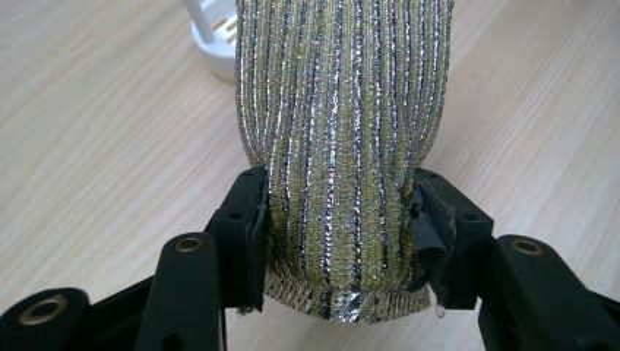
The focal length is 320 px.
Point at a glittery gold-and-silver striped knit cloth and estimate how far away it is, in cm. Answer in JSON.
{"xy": [342, 60], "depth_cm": 8.3}
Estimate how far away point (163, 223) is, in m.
0.181
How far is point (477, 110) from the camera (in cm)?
18.6
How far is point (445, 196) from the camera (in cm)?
8.2
